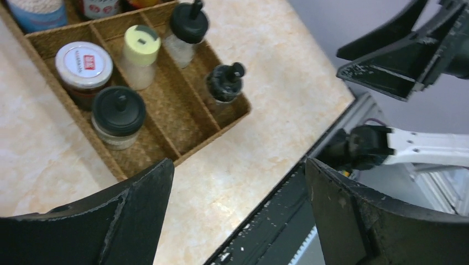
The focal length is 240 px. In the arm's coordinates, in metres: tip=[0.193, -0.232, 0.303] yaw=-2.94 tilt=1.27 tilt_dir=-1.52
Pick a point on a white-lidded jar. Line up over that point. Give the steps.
White-lidded jar: at (83, 61)
Where the gripper would land: (157, 200)
Offset right in the image ≈ -0.129 m
Offset up in the image ≈ 0.157 m
Image right, in the arm's axes = (cos(yaw), sin(yaw)) = (cos(-2.94), sin(-2.94)) = (-0.980, -0.200)
Image up, in the arm's axes = (-sin(yaw), cos(yaw)) = (0.200, -0.980)
Move = offset right × image right + offset up × image up = -0.129 × (-0.980, -0.200) + 0.157 × (0.200, -0.980) = (0.158, -0.128) m
Goal = tip + move = (0.193, -0.232) + (0.158, -0.128) = (0.351, -0.360) m
Distance to move = √(0.158² + (-0.128)²) = 0.203 m
Lined up before moving (within 0.02 m)? 0.203 ≥ 0.02, so no
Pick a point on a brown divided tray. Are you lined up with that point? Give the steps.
Brown divided tray: at (181, 128)
Where the gripper would land: (157, 200)
Offset right in the image ≈ 0.027 m
Offset up in the image ≈ 0.130 m
Image right, in the arm's axes = (cos(yaw), sin(yaw)) = (cos(-2.94), sin(-2.94)) = (-0.980, -0.200)
Image up, in the arm's axes = (-sin(yaw), cos(yaw)) = (0.200, -0.980)
Move = offset right × image right + offset up × image up = 0.027 × (-0.980, -0.200) + 0.130 × (0.200, -0.980) = (0.000, -0.133) m
Goal = tip + move = (0.193, -0.232) + (0.000, -0.133) = (0.193, -0.365) m
Distance to move = √(0.000² + (-0.133)²) = 0.133 m
Lined up (within 0.02 m)? 0.133 ≥ 0.02, so no
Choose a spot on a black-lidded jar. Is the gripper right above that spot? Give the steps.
Black-lidded jar: at (119, 110)
Where the gripper would land: (157, 200)
Offset right in the image ≈ -0.077 m
Offset up in the image ≈ 0.092 m
Image right, in the arm's axes = (cos(yaw), sin(yaw)) = (cos(-2.94), sin(-2.94)) = (-0.980, -0.200)
Image up, in the arm's axes = (-sin(yaw), cos(yaw)) = (0.200, -0.980)
Move = offset right × image right + offset up × image up = -0.077 × (-0.980, -0.200) + 0.092 × (0.200, -0.980) = (0.094, -0.075) m
Goal = tip + move = (0.193, -0.232) + (0.094, -0.075) = (0.287, -0.307) m
Distance to move = √(0.094² + (-0.075)²) = 0.120 m
Lined up (within 0.02 m)? 0.120 ≥ 0.02, so no
